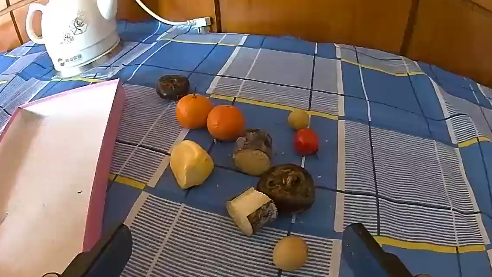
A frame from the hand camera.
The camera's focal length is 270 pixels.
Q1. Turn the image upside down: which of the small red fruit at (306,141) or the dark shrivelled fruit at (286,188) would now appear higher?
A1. The dark shrivelled fruit.

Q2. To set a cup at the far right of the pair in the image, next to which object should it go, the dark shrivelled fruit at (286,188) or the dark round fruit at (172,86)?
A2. The dark shrivelled fruit.

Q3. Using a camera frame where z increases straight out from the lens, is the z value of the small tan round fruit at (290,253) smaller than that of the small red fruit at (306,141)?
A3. Yes.

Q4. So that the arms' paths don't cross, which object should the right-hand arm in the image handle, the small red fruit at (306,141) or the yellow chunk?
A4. The small red fruit.

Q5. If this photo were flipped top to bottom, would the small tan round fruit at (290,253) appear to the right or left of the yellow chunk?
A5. Right.

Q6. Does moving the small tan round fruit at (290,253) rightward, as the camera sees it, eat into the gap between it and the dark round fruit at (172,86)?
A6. No.

